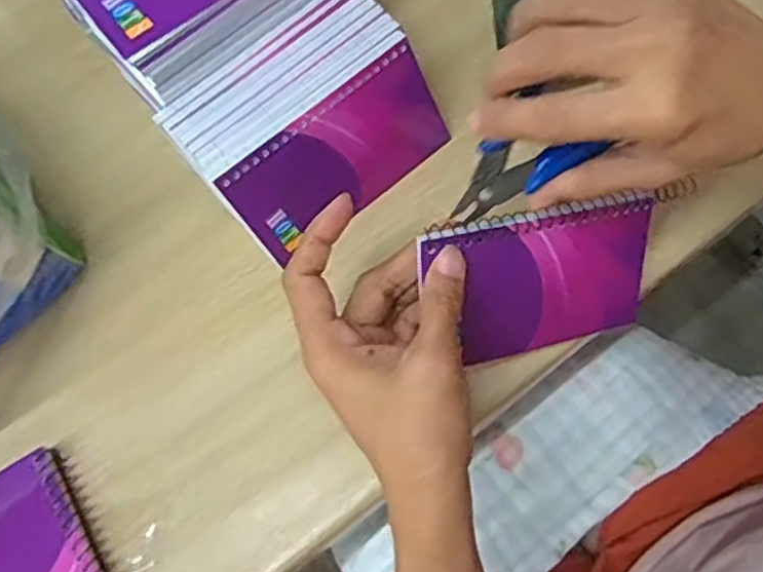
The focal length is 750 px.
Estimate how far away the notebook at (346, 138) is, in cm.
41.6
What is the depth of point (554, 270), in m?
0.383
